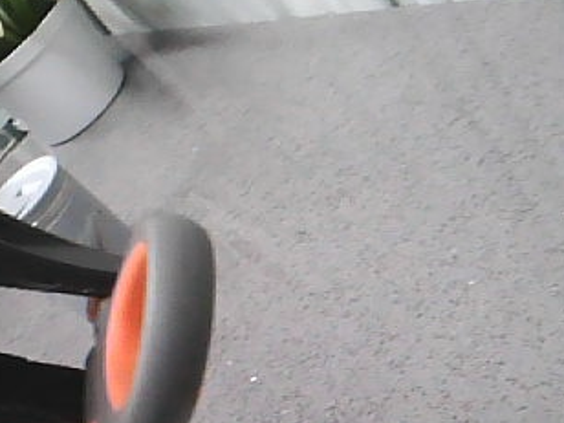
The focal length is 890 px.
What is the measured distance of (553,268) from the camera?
0.506 metres

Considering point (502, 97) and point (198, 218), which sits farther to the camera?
point (198, 218)

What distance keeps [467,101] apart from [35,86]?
0.597 m

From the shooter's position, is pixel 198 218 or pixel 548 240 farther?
pixel 198 218

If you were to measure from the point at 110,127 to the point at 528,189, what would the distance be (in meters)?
0.638

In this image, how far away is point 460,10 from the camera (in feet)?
2.493

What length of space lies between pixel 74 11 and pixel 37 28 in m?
0.068

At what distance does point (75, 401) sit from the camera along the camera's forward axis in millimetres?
235

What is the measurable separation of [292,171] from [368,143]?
0.244 ft

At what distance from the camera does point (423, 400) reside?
49.2cm

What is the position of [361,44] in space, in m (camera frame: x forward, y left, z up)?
(0.826, -0.071, 0.149)

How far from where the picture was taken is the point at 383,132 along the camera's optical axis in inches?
27.84

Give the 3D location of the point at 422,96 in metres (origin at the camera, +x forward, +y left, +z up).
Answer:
(0.708, -0.107, 0.088)

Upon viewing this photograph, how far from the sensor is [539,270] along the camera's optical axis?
51.1 cm

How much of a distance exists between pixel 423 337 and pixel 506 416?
0.083 m

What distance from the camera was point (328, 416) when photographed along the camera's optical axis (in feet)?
1.726

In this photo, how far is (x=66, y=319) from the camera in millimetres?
818

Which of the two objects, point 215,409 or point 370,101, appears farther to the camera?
point 370,101

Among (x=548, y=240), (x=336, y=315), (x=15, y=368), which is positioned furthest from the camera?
(x=336, y=315)

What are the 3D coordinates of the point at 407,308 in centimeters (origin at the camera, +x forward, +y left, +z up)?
(55.2, -7.7, -6.0)

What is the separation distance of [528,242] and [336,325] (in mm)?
130

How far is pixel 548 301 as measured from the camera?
0.492 m

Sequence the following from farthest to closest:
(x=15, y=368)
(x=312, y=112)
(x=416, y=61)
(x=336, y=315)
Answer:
1. (x=312, y=112)
2. (x=416, y=61)
3. (x=336, y=315)
4. (x=15, y=368)
